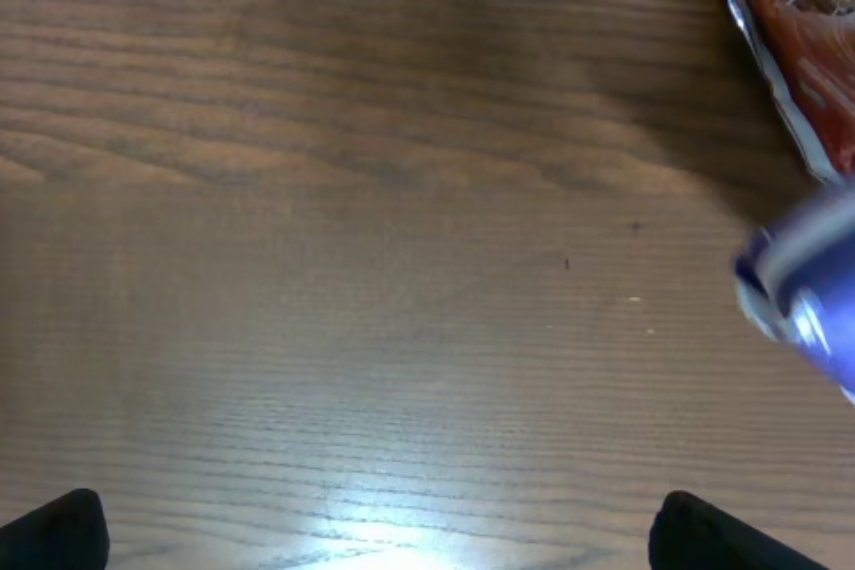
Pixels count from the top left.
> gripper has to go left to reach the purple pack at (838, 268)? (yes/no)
No.
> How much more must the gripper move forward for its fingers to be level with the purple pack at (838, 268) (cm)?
4.4 centimetres.
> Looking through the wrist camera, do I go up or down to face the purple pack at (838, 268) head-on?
Up.
